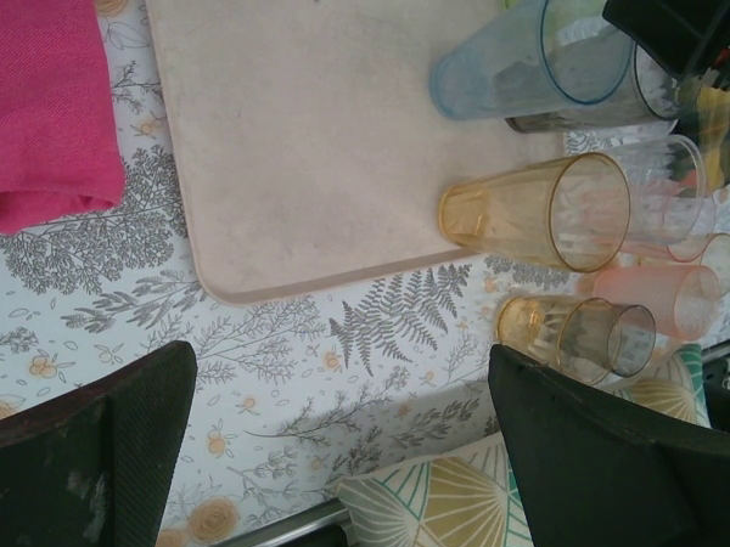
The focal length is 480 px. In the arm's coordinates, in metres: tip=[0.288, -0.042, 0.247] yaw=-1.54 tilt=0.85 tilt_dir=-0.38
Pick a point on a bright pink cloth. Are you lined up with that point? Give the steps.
Bright pink cloth: pixel (33, 130)
Where the gripper would land if lowered straight down: (216, 285)
Error right in the image ≈ -0.108 m
Error up in the image ≈ 0.098 m
Image right, in the arm's axes = (cos(yaw), sin(yaw)) = (cos(-1.54), sin(-1.54)) = (0.031, -1.000)
Image up, in the arm's axes = (-sin(yaw), cos(yaw)) = (1.000, 0.031)
Move = error right × image right + error up × image up = -0.108 × (0.031, -1.000) + 0.098 × (1.000, 0.031) = (0.095, 0.111) m
New position = tip + move = (0.288, -0.042) + (0.095, 0.111) = (0.383, 0.069) m
Distance to move = √(0.095² + 0.111²) = 0.146 m
Lined up (within 0.02 m)? 0.146 ≥ 0.02, so no
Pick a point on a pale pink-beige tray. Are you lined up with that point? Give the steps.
Pale pink-beige tray: pixel (318, 154)
Where the gripper would land if lowered straight down: (216, 285)
Error right in the image ≈ 0.084 m
Error up in the image ≈ 0.102 m
Image right, in the arm's axes = (cos(yaw), sin(yaw)) = (cos(-1.54), sin(-1.54)) = (0.031, -1.000)
Image up, in the arm's axes = (-sin(yaw), cos(yaw)) = (1.000, 0.031)
Move = error right × image right + error up × image up = 0.084 × (0.031, -1.000) + 0.102 × (1.000, 0.031) = (0.105, -0.081) m
New position = tip + move = (0.288, -0.042) + (0.105, -0.081) = (0.393, -0.123) m
Distance to move = √(0.105² + (-0.081)²) = 0.133 m
Lined up (within 0.02 m)? 0.133 ≥ 0.02, so no
